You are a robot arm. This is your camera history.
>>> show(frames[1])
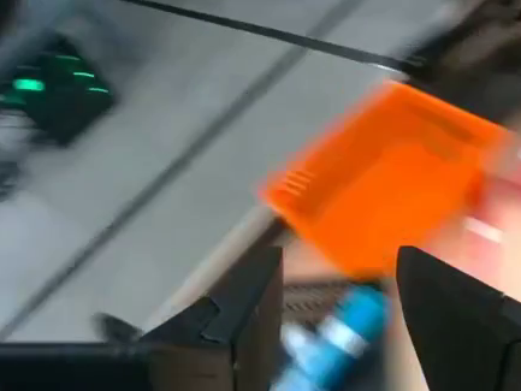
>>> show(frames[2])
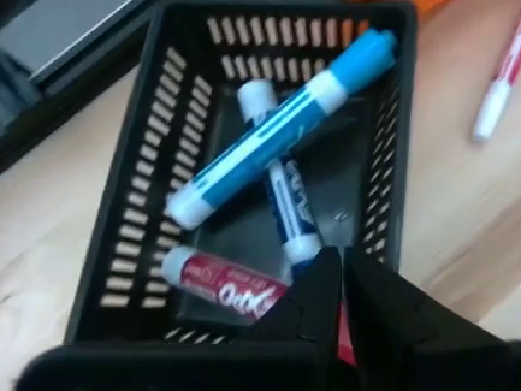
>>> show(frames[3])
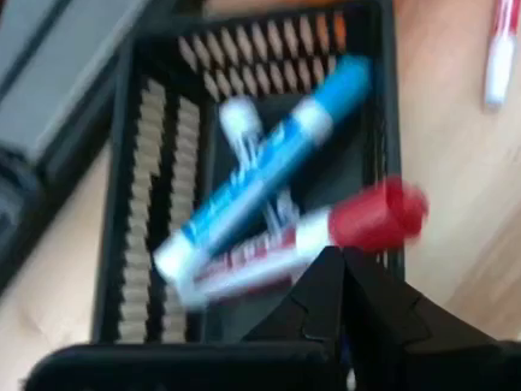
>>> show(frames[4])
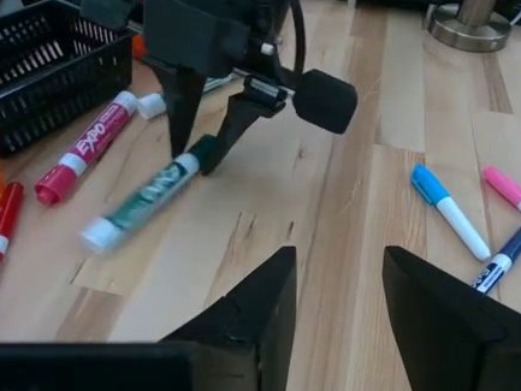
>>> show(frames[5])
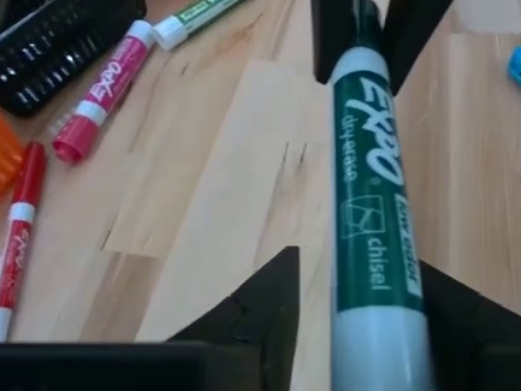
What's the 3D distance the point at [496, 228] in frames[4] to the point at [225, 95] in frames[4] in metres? 0.26
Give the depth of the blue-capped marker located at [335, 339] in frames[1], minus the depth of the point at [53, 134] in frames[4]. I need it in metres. -0.10
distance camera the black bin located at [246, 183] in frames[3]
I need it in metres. 0.16
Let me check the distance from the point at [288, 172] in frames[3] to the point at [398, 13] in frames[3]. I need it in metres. 0.10
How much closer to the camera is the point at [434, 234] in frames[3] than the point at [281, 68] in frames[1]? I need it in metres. 1.95
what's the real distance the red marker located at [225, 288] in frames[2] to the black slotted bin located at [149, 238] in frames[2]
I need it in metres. 0.04
